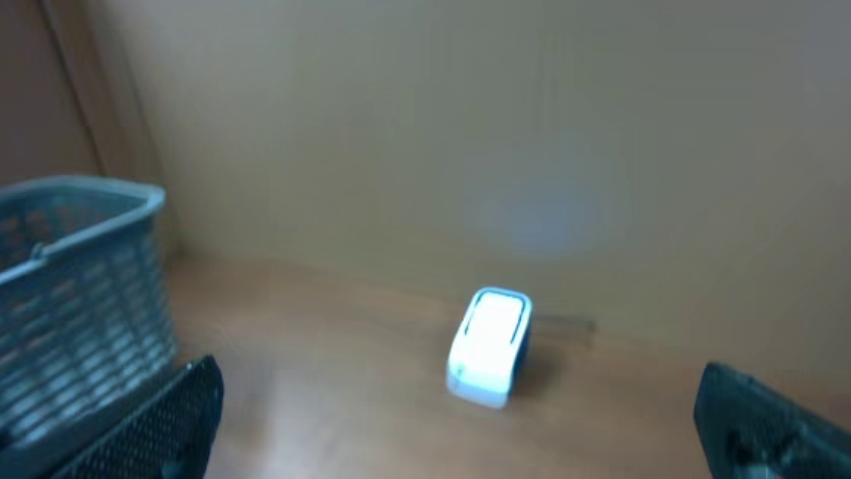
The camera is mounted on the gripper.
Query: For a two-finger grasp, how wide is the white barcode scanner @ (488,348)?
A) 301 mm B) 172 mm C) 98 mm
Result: C
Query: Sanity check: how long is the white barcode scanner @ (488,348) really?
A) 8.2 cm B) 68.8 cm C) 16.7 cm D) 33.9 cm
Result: C
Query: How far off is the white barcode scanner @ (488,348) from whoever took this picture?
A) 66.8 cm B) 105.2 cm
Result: A
